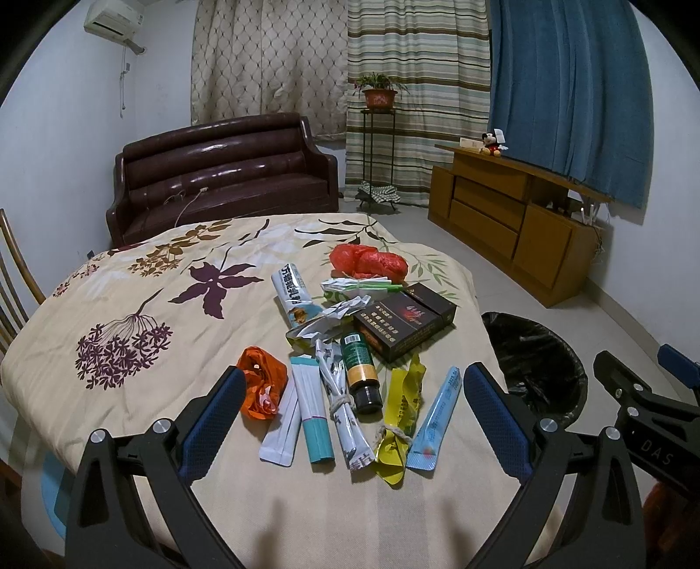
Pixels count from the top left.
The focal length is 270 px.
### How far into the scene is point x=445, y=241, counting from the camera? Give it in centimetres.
roughly 183.5 centimetres

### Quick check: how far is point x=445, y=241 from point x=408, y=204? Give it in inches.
roughly 31.3 inches

